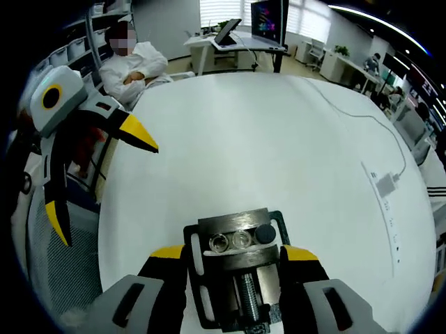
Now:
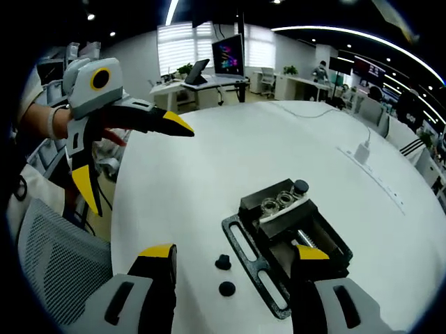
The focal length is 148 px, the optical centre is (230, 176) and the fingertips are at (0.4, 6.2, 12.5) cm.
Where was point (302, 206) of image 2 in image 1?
[258, 255]
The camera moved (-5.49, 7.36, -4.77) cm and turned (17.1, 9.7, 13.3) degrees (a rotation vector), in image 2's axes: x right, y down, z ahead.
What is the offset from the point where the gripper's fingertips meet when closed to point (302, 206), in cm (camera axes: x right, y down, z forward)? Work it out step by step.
In image 1: (258, 255)
Lens distortion: large, but it has little effect on this depth
Corrected for the turn = (258, 255) rotated by (-17.1, -9.7, -13.3) degrees = (263, 312)
Disparity in y = 312 - 206 = 106 px
Pixels from centre = 312 - 176 = 136 px
Depth = (focal length × move down - pixels from centre × move ahead) / disparity = (148 × 7.36 - 136 × (-4.77)) / 106 = (1089.28 - (-648.72)) / 106 = 1738 / 106 = 16.4 cm
Right of the camera ≈ 8.9 cm
Down from the camera ≈ 3.6 cm
From the fingertips = (right, down, depth) - fingertips = (8.9, 3.6, 16.4) - (0.4, 6.2, 12.5) = (8.5, -2.6, 3.9) cm
Would closing now pinch that exact spot? no
